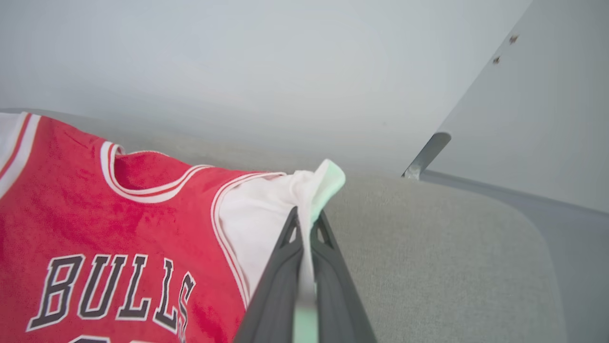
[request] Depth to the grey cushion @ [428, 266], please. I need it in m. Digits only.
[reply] 0.312
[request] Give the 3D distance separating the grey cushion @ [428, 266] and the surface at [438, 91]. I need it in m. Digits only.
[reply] 0.280
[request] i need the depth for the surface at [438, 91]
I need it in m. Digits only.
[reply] 0.395
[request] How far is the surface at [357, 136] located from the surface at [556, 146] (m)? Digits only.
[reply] 0.443
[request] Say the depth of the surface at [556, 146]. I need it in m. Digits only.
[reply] 0.504
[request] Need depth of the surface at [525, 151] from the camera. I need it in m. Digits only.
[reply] 0.537
